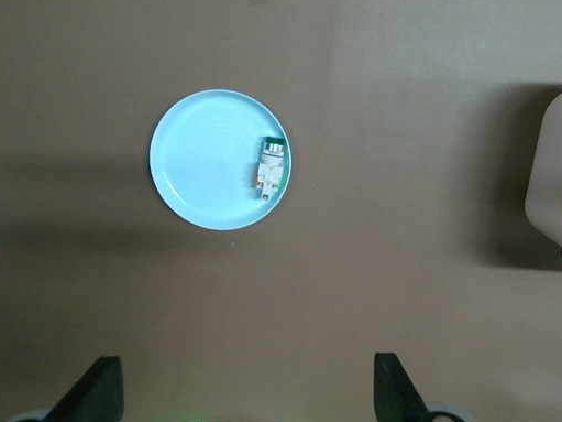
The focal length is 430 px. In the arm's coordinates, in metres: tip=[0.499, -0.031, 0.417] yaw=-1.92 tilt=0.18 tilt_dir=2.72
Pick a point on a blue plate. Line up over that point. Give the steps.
Blue plate: pixel (209, 138)
Where the gripper would land: (272, 170)
Offset right in the image ≈ -0.083 m
Offset up in the image ≈ 0.039 m
Image right, in the arm's axes = (cos(yaw), sin(yaw)) = (cos(-1.92), sin(-1.92)) = (-0.342, -0.940)
Image up, in the arm's axes = (-sin(yaw), cos(yaw)) = (0.940, -0.342)
Move = offset right * image right + offset up * image up = -0.083 * (-0.342, -0.940) + 0.039 * (0.940, -0.342) = (0.065, 0.065) m
Target = tip + move = (0.499, -0.031) + (0.065, 0.065) = (0.564, 0.034) m
Distance to move = sqrt(0.065^2 + 0.065^2) = 0.092 m
Lined up to begin with (within 0.02 m)? 0.092 >= 0.02, so no
